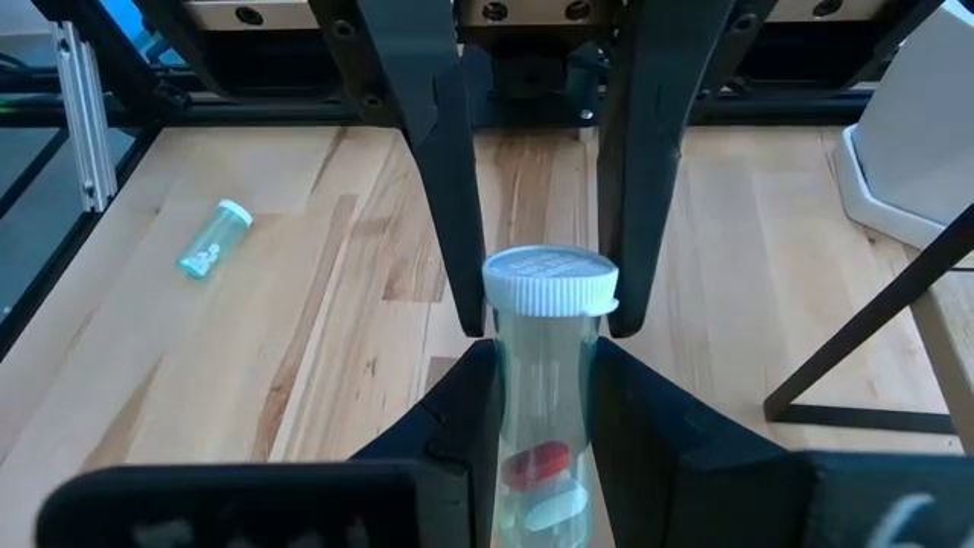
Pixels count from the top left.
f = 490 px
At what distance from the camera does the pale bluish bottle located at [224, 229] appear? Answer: Somewhere near 37.8 centimetres.
